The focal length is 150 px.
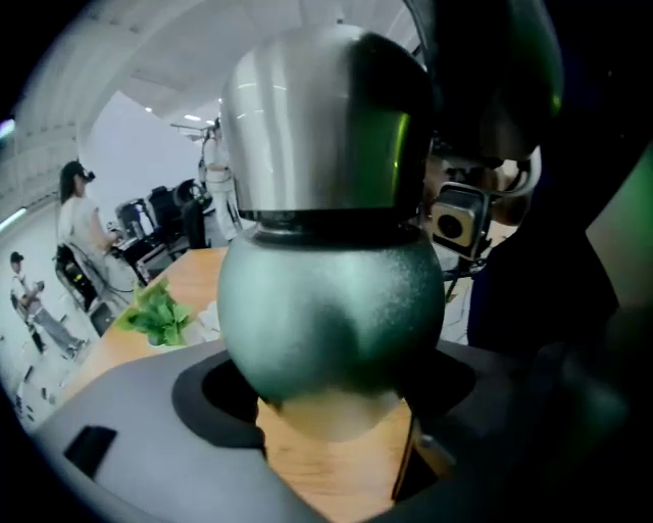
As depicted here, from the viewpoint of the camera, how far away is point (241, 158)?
4.2 cm

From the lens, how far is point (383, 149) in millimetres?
36

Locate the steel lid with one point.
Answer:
[306,122]

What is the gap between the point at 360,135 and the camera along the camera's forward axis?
3.4 centimetres
